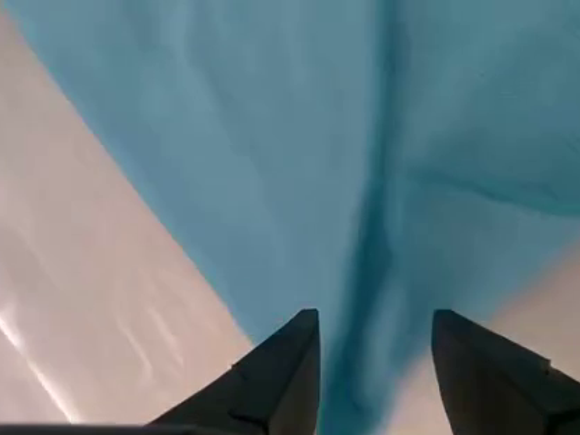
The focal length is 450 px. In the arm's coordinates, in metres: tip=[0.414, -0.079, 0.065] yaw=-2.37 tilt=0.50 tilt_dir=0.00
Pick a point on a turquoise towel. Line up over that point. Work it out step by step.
Turquoise towel: at (368, 147)
Spot straight below the gripper: (434, 302)
Offset right in the picture ≈ -0.025 m
Offset up in the picture ≈ 0.060 m
Picture right, in the arm's axes = (cos(yaw), sin(yaw)) = (cos(-2.37), sin(-2.37)) = (-0.717, -0.697)
Picture up, in the arm's axes = (-sin(yaw), cos(yaw)) = (0.697, -0.717)
Move = offset right × picture right + offset up × picture up = -0.025 × (-0.717, -0.697) + 0.060 × (0.697, -0.717) = (0.060, -0.026) m
Target = tip + move = (0.414, -0.079) + (0.060, -0.026) = (0.474, -0.105) m
Length of the move = √(0.060² + (-0.026)²) = 0.065 m
Lined up before the move (within 0.02 m)? 0.065 ≥ 0.02, so no
